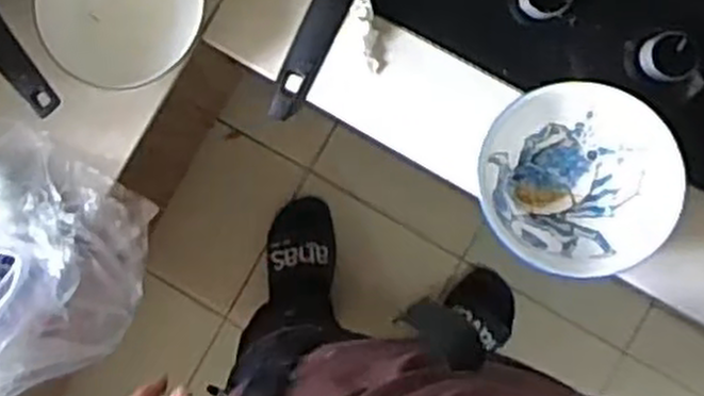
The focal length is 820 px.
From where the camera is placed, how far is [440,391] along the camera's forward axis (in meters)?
0.496

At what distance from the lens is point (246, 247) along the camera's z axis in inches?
65.00

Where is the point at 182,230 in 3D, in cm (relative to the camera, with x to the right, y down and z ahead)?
(-33.8, 6.5, 161.6)

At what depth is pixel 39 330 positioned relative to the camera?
693 mm

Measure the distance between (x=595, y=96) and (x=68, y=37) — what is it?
1.501 ft

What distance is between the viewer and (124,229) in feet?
2.420

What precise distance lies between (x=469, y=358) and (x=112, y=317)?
0.330 meters

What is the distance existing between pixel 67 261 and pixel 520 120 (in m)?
0.397

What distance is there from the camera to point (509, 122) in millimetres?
700

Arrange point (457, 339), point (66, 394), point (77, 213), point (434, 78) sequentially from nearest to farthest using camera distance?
point (457, 339)
point (77, 213)
point (434, 78)
point (66, 394)

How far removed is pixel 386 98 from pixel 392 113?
15 millimetres

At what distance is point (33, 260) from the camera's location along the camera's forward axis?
63.1 cm

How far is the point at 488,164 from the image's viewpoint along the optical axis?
72.5cm

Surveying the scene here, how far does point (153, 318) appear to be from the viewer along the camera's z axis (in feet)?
5.317

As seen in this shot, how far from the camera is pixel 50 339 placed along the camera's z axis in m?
0.700

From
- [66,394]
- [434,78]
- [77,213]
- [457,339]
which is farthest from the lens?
[66,394]

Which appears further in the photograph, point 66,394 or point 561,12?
point 66,394

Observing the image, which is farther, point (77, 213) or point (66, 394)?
point (66, 394)

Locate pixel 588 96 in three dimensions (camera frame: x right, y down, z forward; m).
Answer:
(0.193, -0.087, 0.721)

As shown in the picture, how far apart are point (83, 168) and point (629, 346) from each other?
47.90 inches

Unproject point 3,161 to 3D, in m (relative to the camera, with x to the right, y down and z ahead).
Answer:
(-0.306, -0.031, 0.686)

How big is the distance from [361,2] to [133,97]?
8.81 inches
